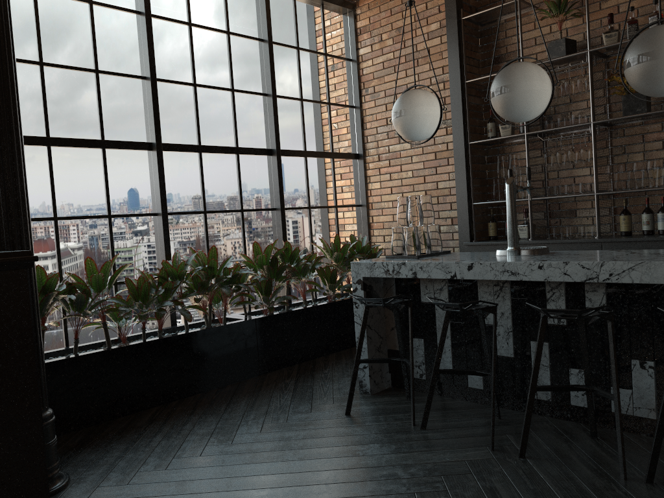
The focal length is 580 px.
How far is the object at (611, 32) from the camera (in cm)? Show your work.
Opposite edges: (611, 12), (611, 45)
Actual size ≈ 26.2 cm
Size in pixels = 45 - 12 = 33 px
Depth = focal length × actual size / size in pixels = 580 × 26.2 / 33 = 460.5 cm
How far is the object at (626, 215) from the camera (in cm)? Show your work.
Opposite edges: (624, 198), (626, 236)
Actual size ≈ 30.5 cm
Size in pixels = √((626 - 624)² + (236 - 198)²) = 38 px
Depth = focal length × actual size / size in pixels = 580 × 30.5 / 38 = 465.5 cm
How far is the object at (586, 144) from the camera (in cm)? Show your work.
Opposite edges: (588, 130), (587, 162)
Actual size ≈ 26.5 cm
Size in pixels = √((588 - 587)² + (162 - 130)²) = 32 px
Depth = focal length × actual size / size in pixels = 580 × 26.5 / 32 = 480.3 cm
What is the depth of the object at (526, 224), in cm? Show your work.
Opposite edges: (524, 208), (526, 239)
Actual size ≈ 28.4 cm
Size in pixels = √((526 - 524)² + (239 - 208)²) = 31 px
Depth = focal length × actual size / size in pixels = 580 × 28.4 / 31 = 531.4 cm
